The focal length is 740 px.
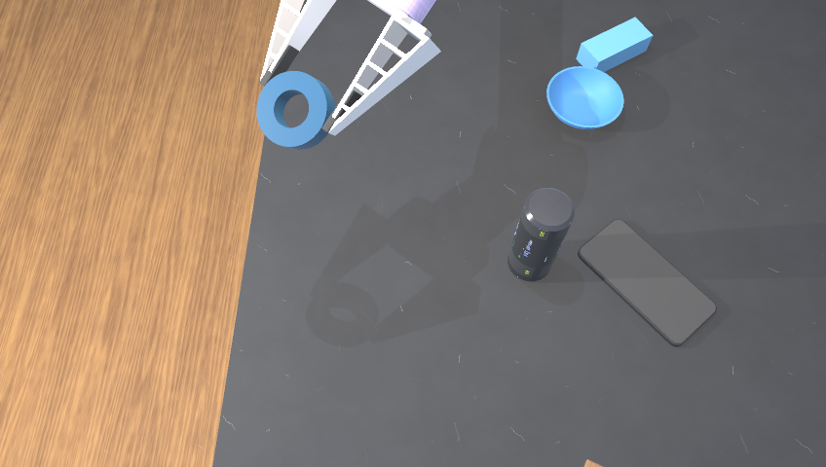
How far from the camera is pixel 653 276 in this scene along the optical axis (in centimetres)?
87.9

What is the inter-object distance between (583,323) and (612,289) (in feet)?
0.187

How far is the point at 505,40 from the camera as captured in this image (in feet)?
3.472

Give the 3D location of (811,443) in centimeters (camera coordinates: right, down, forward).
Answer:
(43.0, 22.6, 80.0)

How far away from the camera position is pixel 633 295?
86.7cm

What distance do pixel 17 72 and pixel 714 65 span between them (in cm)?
155.1

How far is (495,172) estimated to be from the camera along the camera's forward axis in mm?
952

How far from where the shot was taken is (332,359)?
82.8 centimetres

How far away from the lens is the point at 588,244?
0.897 m

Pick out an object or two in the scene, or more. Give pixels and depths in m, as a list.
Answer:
- block (615,46): 1.017 m
- can (540,233): 0.774 m

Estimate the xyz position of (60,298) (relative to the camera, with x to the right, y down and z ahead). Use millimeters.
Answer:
(-711, 131, 1497)

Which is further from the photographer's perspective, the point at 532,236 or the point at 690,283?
the point at 690,283

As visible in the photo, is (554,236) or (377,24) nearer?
(554,236)

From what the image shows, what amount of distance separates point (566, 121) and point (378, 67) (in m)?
0.429

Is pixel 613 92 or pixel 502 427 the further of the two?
pixel 613 92

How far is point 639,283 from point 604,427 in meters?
0.178

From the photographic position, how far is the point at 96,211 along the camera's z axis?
5.227 ft

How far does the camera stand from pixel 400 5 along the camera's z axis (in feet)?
1.901
